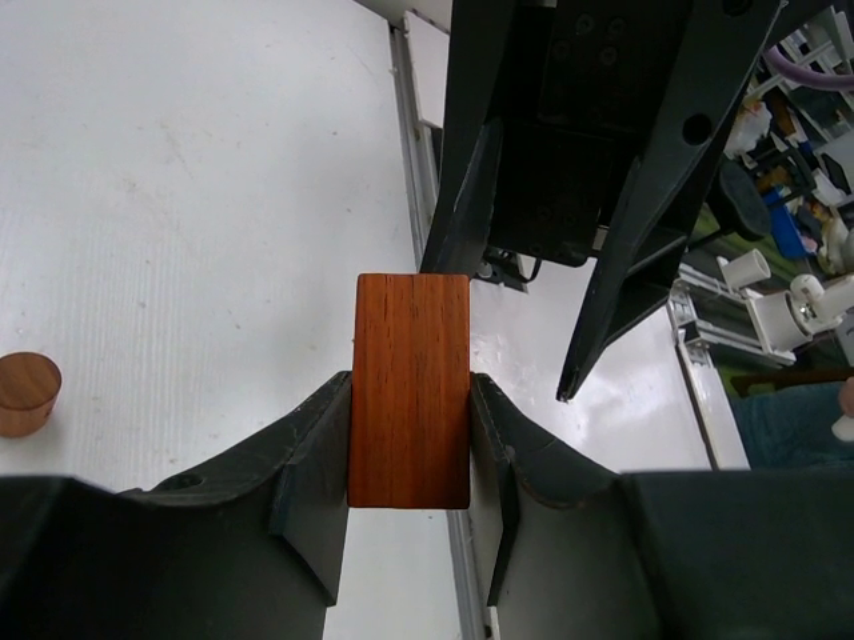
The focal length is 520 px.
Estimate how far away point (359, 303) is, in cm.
13.6
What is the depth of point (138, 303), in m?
0.341
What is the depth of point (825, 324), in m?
1.006
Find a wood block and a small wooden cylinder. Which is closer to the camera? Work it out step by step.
Wood block: pixel (410, 346), depth ≈ 13.2 cm
Small wooden cylinder: pixel (31, 379), depth ≈ 24.1 cm
Comparison: 13.2 < 24.1
Closer to the camera: wood block
